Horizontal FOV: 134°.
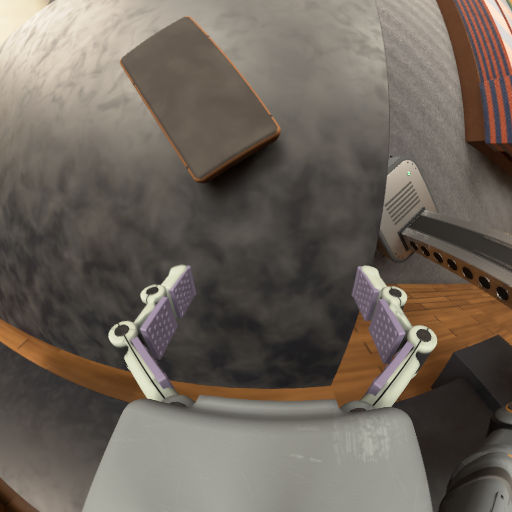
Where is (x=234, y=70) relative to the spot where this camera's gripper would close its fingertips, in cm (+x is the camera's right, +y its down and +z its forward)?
(-2.8, -16.2, -0.9)

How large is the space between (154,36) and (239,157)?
152 millimetres

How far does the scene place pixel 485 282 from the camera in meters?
0.430

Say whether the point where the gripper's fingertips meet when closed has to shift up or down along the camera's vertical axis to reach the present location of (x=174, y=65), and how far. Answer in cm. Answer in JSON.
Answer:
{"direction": "up", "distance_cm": 17.3}

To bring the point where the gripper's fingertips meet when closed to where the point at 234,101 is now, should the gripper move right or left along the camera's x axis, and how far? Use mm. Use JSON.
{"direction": "left", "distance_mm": 28}

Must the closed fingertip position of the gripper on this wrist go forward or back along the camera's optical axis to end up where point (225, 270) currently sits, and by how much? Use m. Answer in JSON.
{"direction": "forward", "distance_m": 0.075}

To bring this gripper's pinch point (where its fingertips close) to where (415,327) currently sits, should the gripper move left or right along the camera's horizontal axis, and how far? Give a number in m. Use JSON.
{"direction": "right", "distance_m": 0.059}

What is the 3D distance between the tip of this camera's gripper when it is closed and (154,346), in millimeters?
81

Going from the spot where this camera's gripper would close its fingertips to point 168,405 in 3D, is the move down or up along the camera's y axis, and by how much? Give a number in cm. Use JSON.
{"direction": "down", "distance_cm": 2.2}

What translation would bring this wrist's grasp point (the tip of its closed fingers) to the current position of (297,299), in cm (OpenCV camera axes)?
(3.3, 3.0, 8.7)

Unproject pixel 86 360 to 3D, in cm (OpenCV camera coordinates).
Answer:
(-54.5, 33.6, 50.1)

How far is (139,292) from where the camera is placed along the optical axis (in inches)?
8.66

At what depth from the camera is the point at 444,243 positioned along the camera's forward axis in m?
0.638

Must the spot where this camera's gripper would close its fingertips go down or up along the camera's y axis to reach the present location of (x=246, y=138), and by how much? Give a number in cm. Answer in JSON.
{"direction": "up", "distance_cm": 10.4}

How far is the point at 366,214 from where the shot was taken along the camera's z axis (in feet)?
0.652

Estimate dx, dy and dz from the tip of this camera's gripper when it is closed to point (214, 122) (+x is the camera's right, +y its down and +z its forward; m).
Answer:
(-0.043, -0.117, 0.005)

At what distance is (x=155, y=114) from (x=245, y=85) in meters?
0.075

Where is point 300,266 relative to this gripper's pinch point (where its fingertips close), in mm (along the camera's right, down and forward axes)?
(33, -5, 76)

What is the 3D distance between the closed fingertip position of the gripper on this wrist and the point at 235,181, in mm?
100

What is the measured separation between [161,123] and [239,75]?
73 mm
